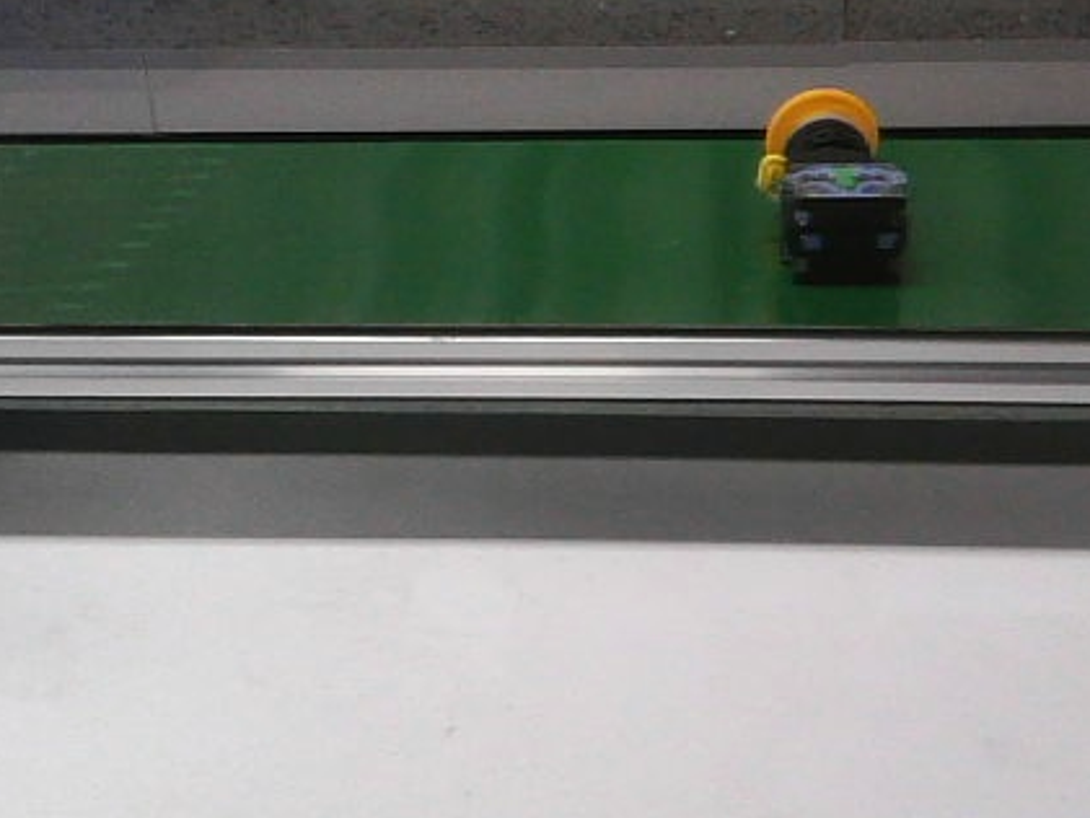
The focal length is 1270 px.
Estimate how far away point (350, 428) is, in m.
0.436
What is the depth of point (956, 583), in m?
0.358
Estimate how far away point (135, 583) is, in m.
0.365
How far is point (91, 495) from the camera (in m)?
0.404
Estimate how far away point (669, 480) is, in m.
0.408
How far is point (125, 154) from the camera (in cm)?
48.8
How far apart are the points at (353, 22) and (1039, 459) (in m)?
0.417
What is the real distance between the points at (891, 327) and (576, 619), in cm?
11.8
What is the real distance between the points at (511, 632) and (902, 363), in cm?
13.1
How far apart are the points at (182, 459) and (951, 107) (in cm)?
43.6
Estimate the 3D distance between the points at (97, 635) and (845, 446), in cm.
23.0
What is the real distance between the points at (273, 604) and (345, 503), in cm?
4.8
